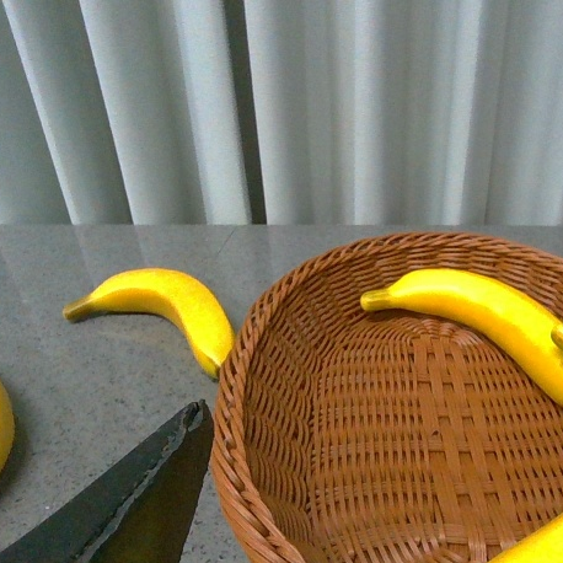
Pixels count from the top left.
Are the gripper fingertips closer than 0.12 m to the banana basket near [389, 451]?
no
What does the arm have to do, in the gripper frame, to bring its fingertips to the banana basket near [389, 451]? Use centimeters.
1 cm to the right / 15 cm down / 13 cm forward
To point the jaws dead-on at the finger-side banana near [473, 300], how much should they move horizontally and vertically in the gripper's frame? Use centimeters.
8 cm to the right / 12 cm down
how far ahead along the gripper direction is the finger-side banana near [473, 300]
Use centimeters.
24 cm
